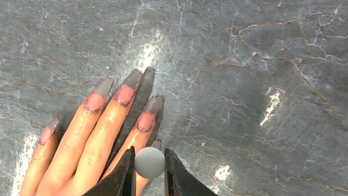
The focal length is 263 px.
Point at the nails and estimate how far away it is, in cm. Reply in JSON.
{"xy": [122, 95], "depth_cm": 16.1}
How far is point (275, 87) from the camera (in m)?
0.15
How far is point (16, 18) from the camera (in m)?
0.20
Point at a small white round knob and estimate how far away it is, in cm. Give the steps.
Location: (150, 163)
Edge pixels: (150, 147), (150, 179)
Apparent size = 179 − 147 = 32 px
Physical size ≈ 1.7 cm
Distance = focal length × physical size ÷ apparent size = 263 × 1.7 ÷ 32 = 14.0 cm
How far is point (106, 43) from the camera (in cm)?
17.8
